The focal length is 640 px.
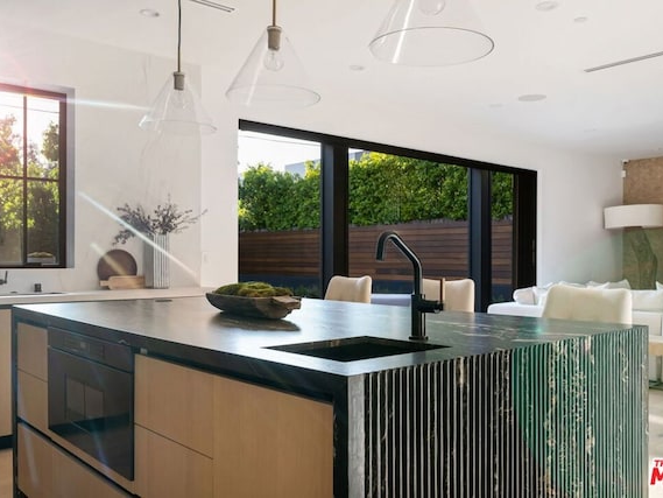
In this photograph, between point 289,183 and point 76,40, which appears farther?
point 289,183

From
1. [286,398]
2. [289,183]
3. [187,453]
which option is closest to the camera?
[286,398]

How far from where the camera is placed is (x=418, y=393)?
121 cm

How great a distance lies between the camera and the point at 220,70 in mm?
5098

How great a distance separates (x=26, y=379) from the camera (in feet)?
8.31

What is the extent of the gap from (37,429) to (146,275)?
2.28 meters

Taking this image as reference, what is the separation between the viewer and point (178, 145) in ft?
16.0

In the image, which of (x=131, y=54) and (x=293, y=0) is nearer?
(x=293, y=0)

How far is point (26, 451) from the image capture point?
2.50 metres

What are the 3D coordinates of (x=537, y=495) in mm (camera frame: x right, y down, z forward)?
(481, 573, 1481)

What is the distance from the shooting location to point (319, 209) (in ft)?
20.2

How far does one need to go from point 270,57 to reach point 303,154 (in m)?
3.49

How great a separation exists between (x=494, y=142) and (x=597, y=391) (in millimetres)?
6395

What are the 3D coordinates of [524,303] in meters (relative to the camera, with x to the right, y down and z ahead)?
(1.86, 0.53, 6.11)

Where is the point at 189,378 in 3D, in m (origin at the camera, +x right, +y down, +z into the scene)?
(-0.35, 0.32, 1.55)

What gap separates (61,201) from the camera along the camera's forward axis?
14.6 ft

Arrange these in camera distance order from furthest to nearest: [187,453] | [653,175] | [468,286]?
1. [653,175]
2. [468,286]
3. [187,453]

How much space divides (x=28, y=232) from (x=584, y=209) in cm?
754

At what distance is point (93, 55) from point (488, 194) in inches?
202

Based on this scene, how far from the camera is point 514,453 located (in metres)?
1.42

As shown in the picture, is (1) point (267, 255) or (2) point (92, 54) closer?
(2) point (92, 54)

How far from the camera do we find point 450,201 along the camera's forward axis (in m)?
7.79

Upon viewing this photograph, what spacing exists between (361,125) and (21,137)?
3.10 meters
